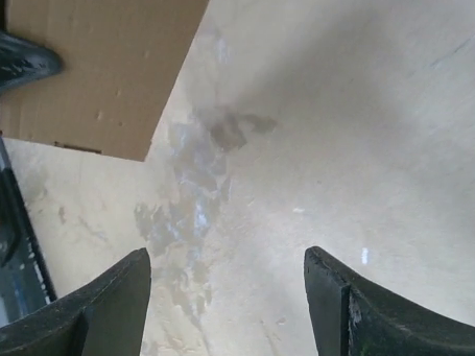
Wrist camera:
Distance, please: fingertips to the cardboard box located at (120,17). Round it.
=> I estimate 14 cm.
